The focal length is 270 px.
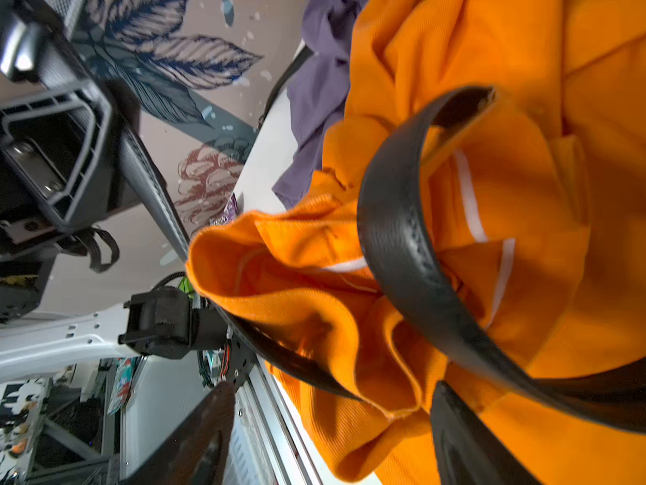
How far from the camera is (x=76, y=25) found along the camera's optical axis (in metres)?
0.458

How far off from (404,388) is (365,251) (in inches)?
3.03

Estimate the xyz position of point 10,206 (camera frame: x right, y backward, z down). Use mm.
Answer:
(-171, -154, -18)

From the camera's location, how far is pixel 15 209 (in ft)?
0.511

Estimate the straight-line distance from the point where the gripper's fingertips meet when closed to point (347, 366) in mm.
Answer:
40

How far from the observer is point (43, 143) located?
15.0cm

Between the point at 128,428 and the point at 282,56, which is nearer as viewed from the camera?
the point at 282,56

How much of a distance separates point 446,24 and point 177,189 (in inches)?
24.70

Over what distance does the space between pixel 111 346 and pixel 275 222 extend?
0.374 metres

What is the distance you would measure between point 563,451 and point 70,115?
13.08 inches

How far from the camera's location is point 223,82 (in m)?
0.604

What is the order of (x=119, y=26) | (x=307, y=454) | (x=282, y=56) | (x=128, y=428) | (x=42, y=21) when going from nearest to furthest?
(x=42, y=21) < (x=307, y=454) < (x=119, y=26) < (x=282, y=56) < (x=128, y=428)

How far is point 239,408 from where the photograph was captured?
0.420m

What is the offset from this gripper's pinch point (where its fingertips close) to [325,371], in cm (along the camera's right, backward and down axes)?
(-0.2, -5.6, 1.7)

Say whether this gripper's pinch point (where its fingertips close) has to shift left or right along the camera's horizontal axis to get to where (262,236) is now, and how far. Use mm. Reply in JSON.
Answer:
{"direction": "left", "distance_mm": 34}

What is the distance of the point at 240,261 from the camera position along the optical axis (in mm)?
152

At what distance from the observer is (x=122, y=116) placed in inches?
5.27

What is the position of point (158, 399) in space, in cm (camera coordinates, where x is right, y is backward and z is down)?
(-38.4, -65.0, 34.2)

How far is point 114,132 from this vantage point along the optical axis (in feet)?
0.448

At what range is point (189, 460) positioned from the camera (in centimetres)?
6.8

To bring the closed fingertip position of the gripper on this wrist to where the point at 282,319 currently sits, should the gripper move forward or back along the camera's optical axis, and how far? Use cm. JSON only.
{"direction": "forward", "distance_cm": 4.8}

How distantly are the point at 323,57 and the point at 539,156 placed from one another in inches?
13.87

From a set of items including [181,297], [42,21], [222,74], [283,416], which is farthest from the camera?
[222,74]

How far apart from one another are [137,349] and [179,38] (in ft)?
1.743

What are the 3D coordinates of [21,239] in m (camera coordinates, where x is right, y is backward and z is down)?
(-0.166, -0.155, -0.002)

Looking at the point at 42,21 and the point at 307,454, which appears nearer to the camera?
the point at 42,21
